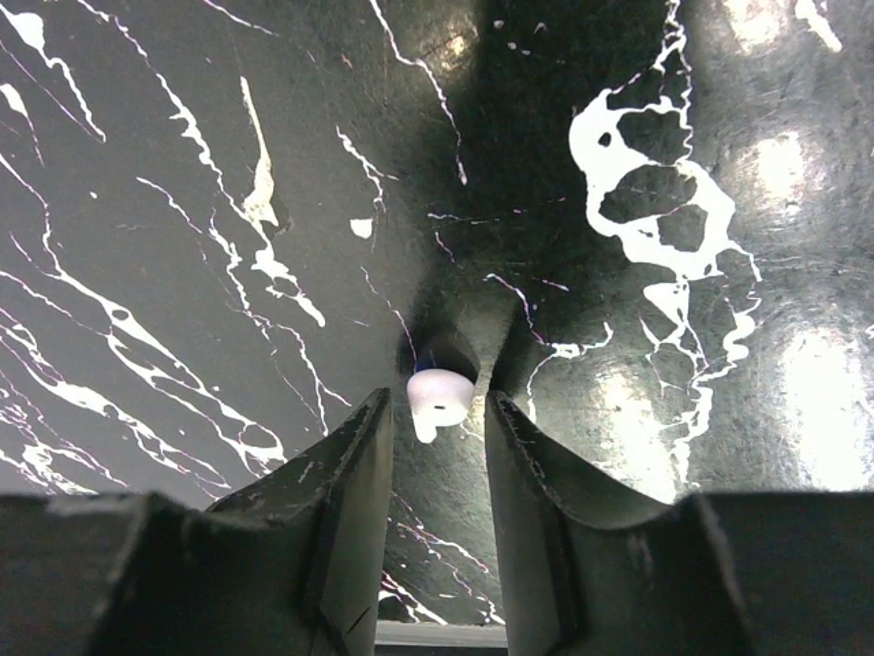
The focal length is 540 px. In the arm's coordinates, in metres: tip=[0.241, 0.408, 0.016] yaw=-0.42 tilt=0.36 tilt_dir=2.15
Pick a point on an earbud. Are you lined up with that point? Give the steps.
Earbud: pixel (440, 391)
Going straight down, the gripper lands at: (435, 403)
Offset right in the picture ≈ 0.002 m
Offset up in the picture ≈ 0.008 m
Picture right, in the arm's axes = (cos(yaw), sin(yaw)) = (cos(-0.42), sin(-0.42)) = (0.913, -0.408)
Picture up, in the arm's axes = (-sin(yaw), cos(yaw)) = (0.408, 0.913)
Move = offset right × picture right + offset up × picture up = 0.002 × (0.913, -0.408) + 0.008 × (0.408, 0.913) = (0.005, 0.006) m
Goal = tip + move = (0.241, 0.408) + (0.005, 0.006) = (0.246, 0.414) m
Length of the move = √(0.005² + 0.006²) = 0.008 m
Lined up (within 0.02 m)? 0.008 < 0.02, so yes
